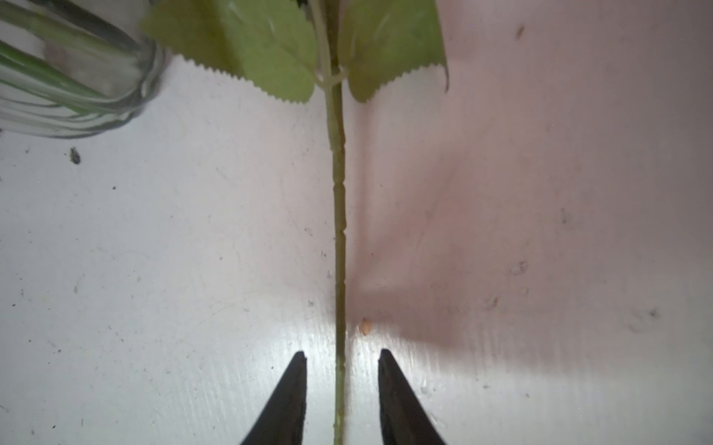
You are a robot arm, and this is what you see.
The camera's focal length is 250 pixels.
Give the along-axis distance from the fingertip plane to the long stem at (339, 211).
a) 16 millimetres b) 35 millimetres
b)
Q: lateral offset of the long stem at (339, 211) from the end effector's fingertips.
3 millimetres to the left.
Looking at the wrist feed, should the fingers be moved up or down to point at the long stem at (339, 211)?
a) down b) up
b)
